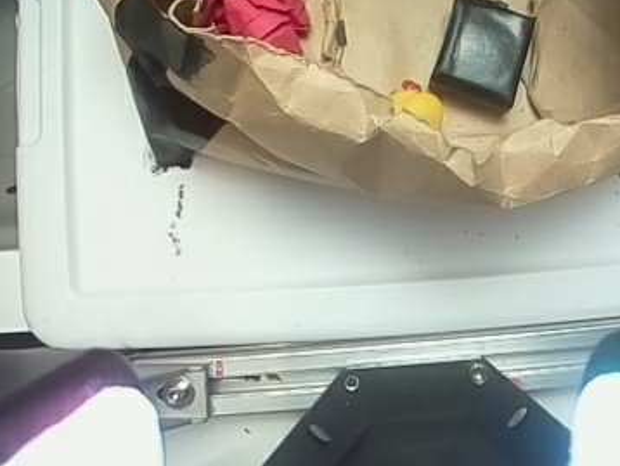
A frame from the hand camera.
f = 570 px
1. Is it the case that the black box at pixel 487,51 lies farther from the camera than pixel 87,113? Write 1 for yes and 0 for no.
0
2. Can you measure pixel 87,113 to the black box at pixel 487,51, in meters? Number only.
0.213
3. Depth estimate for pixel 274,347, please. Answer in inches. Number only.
11.8
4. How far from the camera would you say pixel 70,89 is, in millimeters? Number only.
312
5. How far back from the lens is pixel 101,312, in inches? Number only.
12.2
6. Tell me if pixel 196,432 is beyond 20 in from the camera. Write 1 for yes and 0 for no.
0
